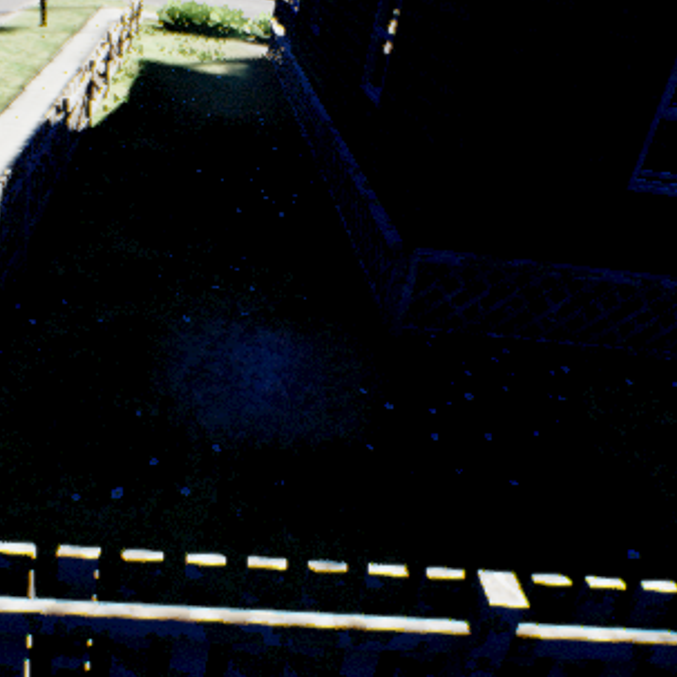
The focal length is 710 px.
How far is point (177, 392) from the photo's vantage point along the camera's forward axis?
6.25 metres

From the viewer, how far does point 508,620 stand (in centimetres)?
320

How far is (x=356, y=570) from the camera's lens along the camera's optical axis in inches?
206

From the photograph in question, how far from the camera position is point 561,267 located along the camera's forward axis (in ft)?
25.3

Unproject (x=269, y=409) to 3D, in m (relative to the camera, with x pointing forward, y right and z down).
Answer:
(6.42, -0.64, 0.57)

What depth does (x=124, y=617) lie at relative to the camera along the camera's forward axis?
2.95 metres

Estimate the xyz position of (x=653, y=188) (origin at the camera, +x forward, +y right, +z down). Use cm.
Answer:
(747, 311, -157)

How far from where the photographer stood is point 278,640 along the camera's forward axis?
315 cm

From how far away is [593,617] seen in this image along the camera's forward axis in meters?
3.46

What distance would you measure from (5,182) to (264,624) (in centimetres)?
494

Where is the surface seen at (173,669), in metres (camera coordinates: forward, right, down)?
(3.24, -0.72, 1.35)

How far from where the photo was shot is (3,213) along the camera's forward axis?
617 cm

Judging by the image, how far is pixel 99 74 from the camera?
12.3 m
